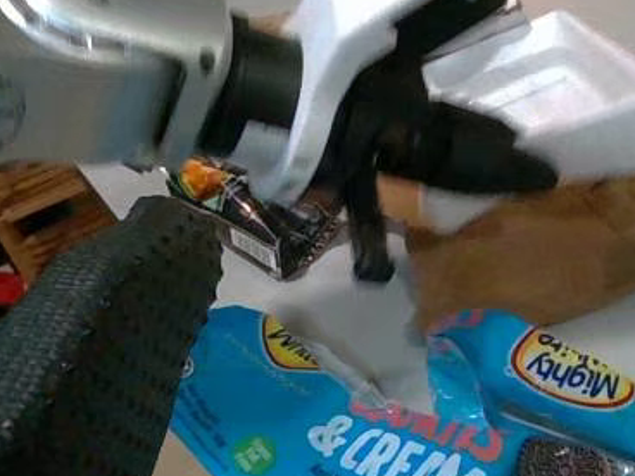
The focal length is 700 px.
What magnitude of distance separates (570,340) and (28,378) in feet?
0.835

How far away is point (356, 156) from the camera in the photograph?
235mm

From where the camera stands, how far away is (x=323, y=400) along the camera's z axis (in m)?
0.220

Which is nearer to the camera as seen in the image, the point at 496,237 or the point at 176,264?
the point at 176,264

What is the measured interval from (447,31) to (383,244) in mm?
74

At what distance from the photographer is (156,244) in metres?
0.084

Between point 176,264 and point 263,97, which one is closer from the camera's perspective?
point 176,264

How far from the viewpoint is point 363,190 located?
0.241 meters

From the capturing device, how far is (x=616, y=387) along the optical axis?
0.225 metres

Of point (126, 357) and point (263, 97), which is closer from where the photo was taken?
point (126, 357)

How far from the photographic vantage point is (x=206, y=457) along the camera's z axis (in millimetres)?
205

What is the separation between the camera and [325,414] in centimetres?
21.6

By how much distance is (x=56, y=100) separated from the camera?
19.9cm

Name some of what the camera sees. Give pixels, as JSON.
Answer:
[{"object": "small dark wrapper", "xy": [254, 207]}]

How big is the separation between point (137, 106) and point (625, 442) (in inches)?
7.35

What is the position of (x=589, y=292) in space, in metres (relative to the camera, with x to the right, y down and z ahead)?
(0.118, 0.024, 0.291)

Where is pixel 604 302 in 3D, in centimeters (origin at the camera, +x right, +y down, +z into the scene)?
(12.4, 2.8, 29.0)

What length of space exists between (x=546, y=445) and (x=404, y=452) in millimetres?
40
